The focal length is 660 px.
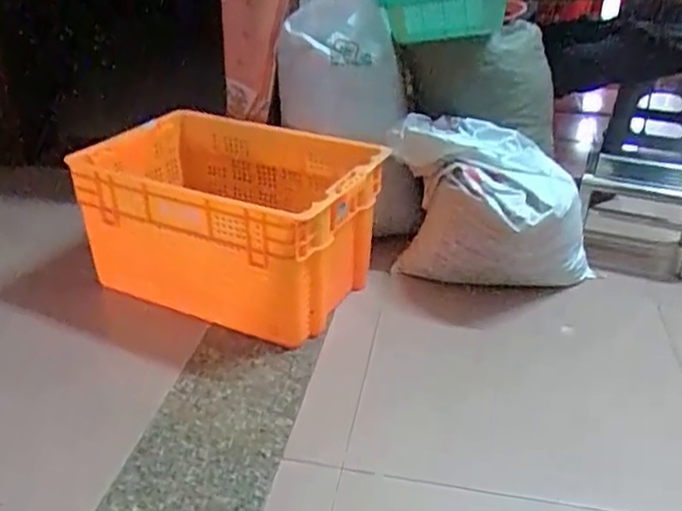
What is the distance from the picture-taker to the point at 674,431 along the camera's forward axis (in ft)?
5.824

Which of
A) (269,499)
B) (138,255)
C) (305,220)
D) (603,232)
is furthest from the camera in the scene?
(603,232)

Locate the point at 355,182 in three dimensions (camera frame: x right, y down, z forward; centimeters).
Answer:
(3.0, -15.1, 137.7)

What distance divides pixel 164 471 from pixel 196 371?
9.79 inches

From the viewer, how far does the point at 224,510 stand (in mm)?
1018

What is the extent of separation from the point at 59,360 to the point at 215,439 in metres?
0.522

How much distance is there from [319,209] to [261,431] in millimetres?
417

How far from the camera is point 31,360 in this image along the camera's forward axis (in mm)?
1467

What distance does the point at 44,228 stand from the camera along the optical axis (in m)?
1.784

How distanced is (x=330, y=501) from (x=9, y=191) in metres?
1.398

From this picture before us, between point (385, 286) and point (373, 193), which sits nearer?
point (373, 193)

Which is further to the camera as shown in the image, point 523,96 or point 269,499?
point 523,96

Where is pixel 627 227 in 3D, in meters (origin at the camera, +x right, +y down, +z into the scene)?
(0.820, -0.079, 1.896)

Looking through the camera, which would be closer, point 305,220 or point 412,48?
point 305,220

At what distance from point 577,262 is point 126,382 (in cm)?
111.1

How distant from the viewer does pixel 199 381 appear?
50.38 inches

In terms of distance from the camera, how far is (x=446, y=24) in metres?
1.608

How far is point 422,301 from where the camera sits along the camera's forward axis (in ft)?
5.592

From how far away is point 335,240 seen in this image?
1385 mm

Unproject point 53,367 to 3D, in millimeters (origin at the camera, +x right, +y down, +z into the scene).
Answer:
(-637, 248, 1468)

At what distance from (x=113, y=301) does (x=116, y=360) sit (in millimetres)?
178

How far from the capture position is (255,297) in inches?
52.87

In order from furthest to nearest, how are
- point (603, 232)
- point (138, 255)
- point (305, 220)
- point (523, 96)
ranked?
point (603, 232), point (523, 96), point (138, 255), point (305, 220)
